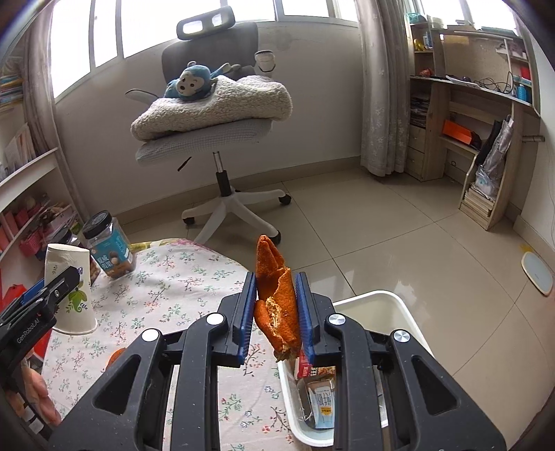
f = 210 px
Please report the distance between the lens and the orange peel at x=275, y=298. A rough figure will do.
4 in

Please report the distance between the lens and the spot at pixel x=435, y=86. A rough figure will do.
33 in

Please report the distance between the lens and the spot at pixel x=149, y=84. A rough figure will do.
34 in

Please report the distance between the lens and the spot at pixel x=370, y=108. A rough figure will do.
40 in

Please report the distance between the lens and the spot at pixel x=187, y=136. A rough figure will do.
22 in

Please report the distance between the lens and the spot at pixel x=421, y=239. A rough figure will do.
31 in

